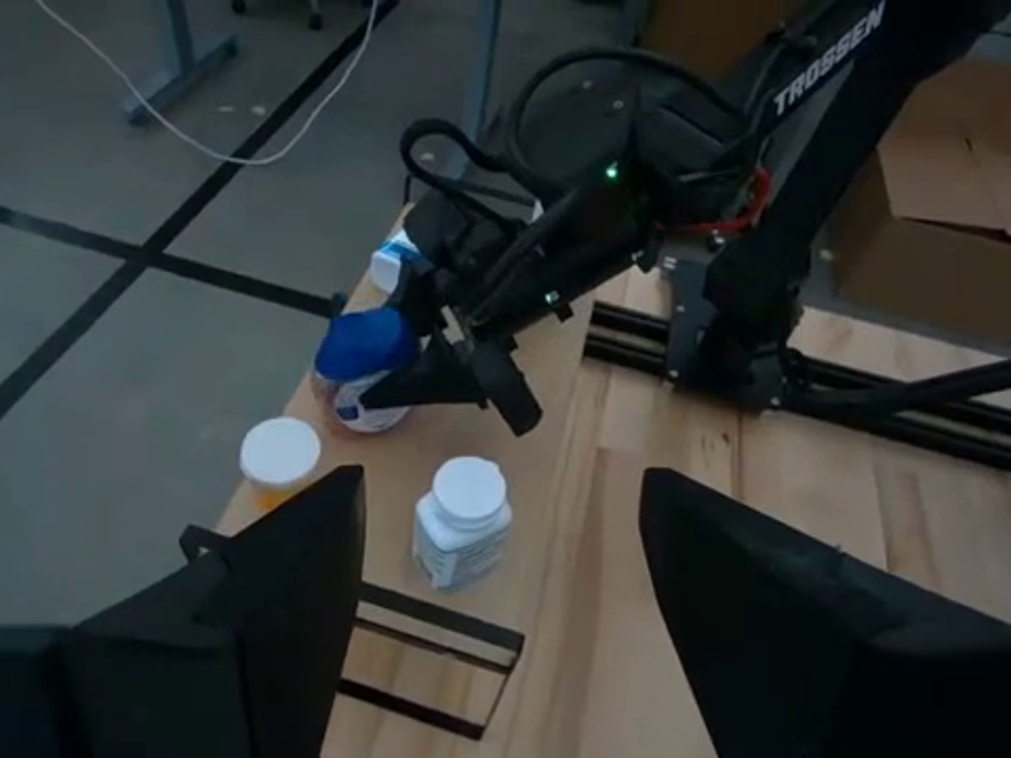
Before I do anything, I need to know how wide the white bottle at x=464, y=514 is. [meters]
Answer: Best guess: 0.051 m.
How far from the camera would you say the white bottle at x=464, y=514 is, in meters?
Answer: I'd say 0.355 m.
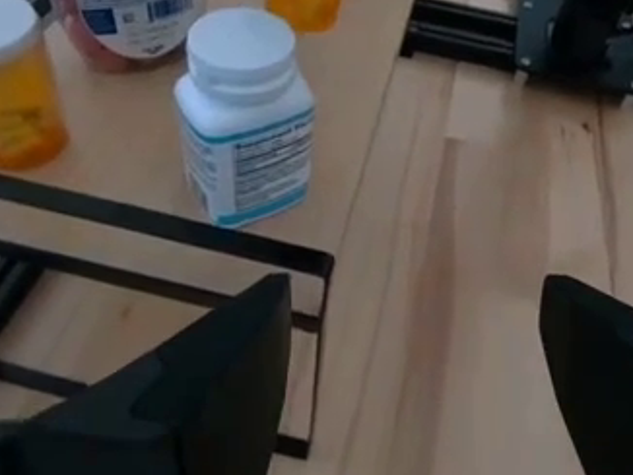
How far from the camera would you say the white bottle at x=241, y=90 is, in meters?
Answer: I'd say 0.224 m.
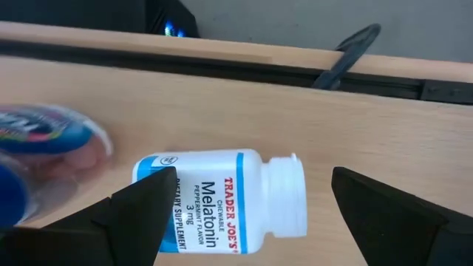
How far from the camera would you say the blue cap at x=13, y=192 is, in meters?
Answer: I'd say 0.088 m.
